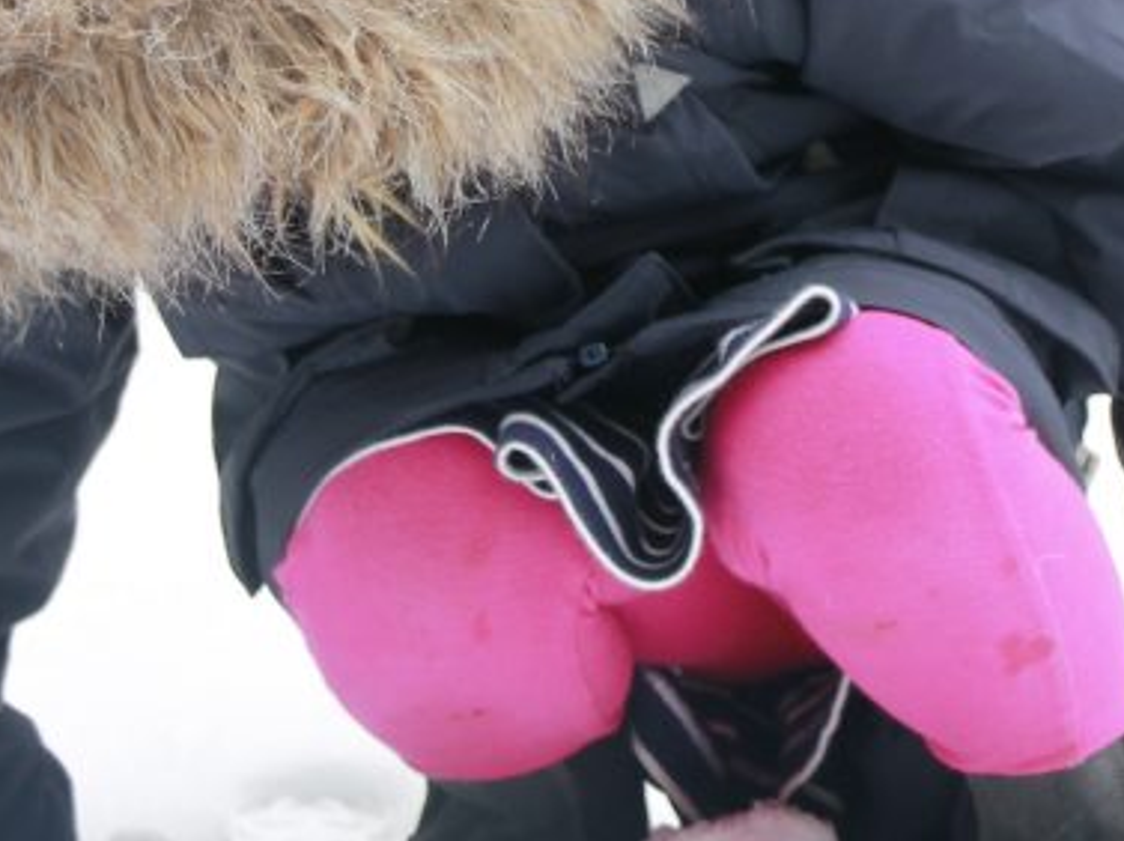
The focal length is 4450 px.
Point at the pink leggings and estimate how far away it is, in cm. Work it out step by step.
Location: (782, 574)
Edges: (287, 603), (1107, 550)
Size in the image = √((1107 − 287)² + (603 − 550)²) = 822 px
True size ≈ 26.8 cm
Depth = focal length × true size / size in the image = 4450 × 26.8 / 822 = 145.1 cm
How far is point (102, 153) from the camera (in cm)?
138.7
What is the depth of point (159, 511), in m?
1.928
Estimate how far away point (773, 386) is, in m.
1.445
